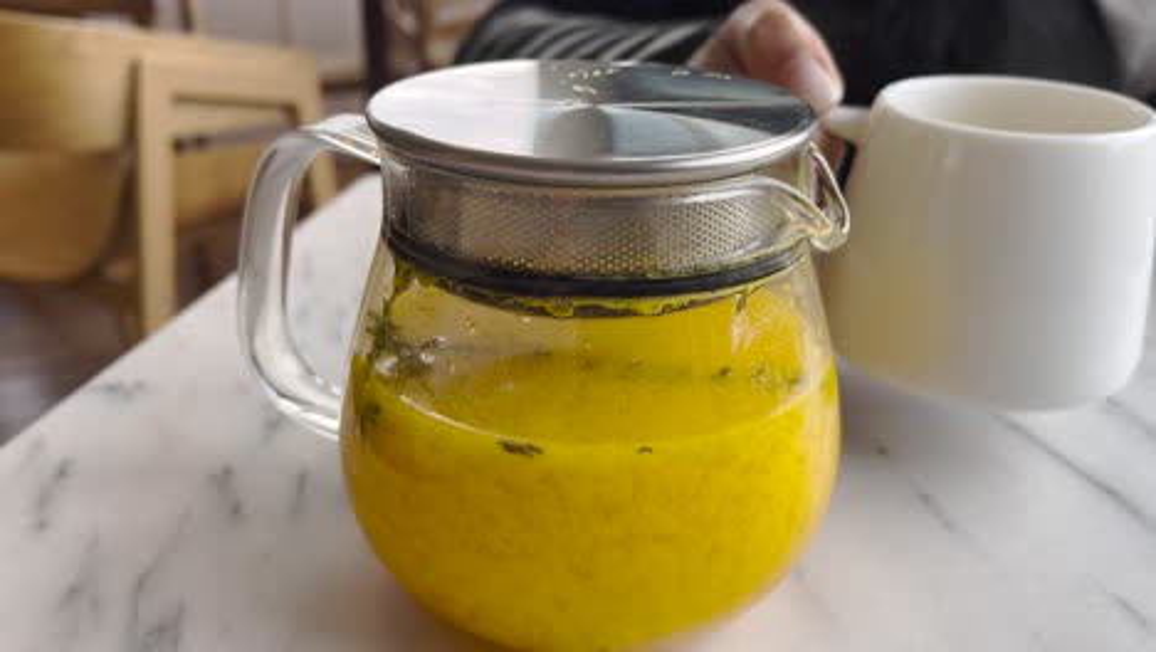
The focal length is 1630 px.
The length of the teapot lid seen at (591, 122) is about 86mm.
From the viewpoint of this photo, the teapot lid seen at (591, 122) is 316mm away.
